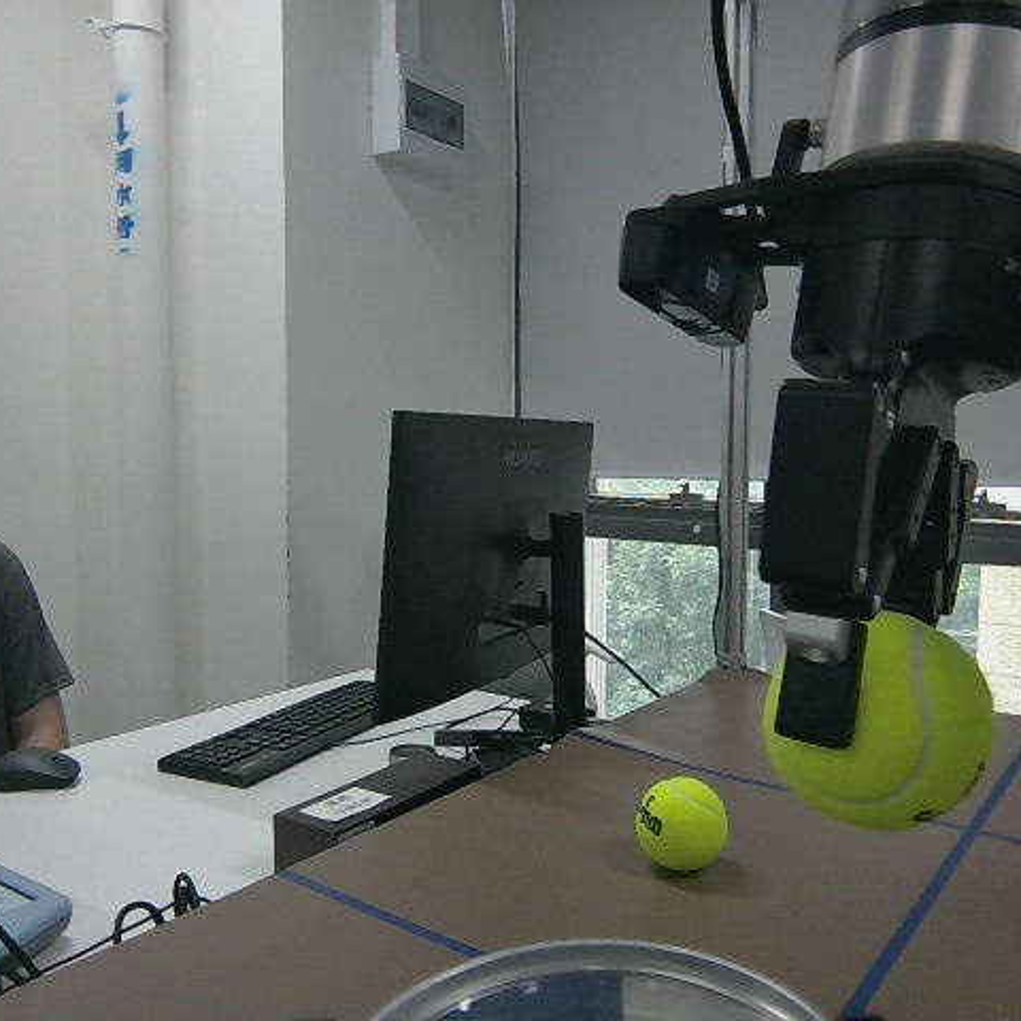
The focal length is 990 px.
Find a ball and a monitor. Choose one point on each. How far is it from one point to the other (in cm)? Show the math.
Ball: pixel (919, 754), depth ≈ 31.3 cm
Monitor: pixel (483, 575), depth ≈ 114.3 cm
Gap across the image ≈ 16.4 cm
Depth gap = 114.3 - 31.3 = 83.0 cm
Total distance = √(gap across the image² + depth gap²) = √(16.4² + 83.0²) = 84.6 cm
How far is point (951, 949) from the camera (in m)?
0.628
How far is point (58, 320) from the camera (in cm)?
242.4
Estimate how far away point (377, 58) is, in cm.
256.5
